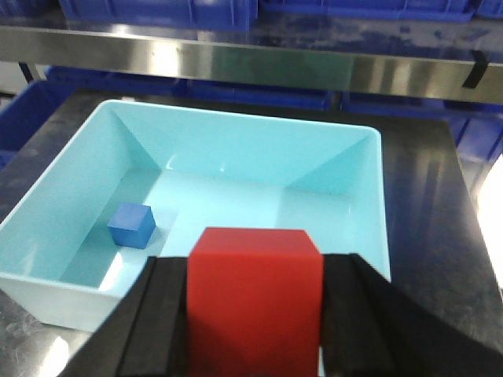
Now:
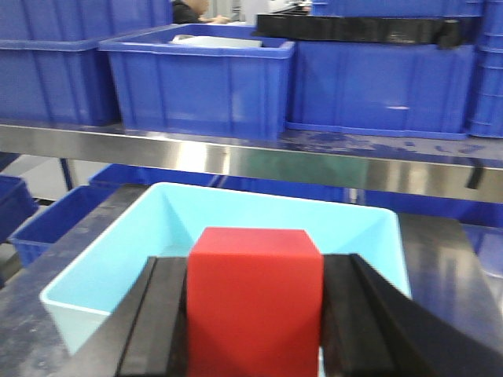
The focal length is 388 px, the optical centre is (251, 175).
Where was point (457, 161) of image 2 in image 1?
[458, 55]
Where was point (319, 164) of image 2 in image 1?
[298, 63]
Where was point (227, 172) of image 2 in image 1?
[191, 74]
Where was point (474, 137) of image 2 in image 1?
[479, 17]
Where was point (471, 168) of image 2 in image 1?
[473, 64]
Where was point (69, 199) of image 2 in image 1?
[28, 95]
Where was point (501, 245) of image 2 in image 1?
[487, 129]
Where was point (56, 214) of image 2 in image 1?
[17, 113]
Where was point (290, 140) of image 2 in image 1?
[266, 28]
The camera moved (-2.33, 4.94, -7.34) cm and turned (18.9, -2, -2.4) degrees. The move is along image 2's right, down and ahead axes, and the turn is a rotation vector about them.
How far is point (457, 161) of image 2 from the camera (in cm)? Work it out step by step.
Match in image 1: (458, 55)
Lens distortion: small
Without the rotation = (458, 55) rotated by (-18.9, 2, 2.4) degrees = (469, 194)
Parallax in y = 194 - 161 = 33 px
Pixels from centre = 194 - 175 = 19 px
Depth = (focal length · move down - pixels from centre · move ahead) / parallax = (388 · 4.94 - 19 · (-7.34)) / 33 = (1916.72 - (-139.46)) / 33 = 2056.18 / 33 = 62.3 cm
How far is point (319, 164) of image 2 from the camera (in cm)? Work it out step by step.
Match in image 1: (298, 63)
Lens distortion: small
Without the rotation = (298, 63) rotated by (-18.9, 2, 2.4) degrees = (312, 196)
Parallax in y = 196 - 164 = 32 px
Pixels from centre = 196 - 175 = 21 px
Depth = (focal length · move down - pixels from centre · move ahead) / parallax = (388 · 4.94 - 21 · (-7.34)) / 32 = (1916.72 - (-154.14)) / 32 = 2070.86 / 32 = 64.7 cm
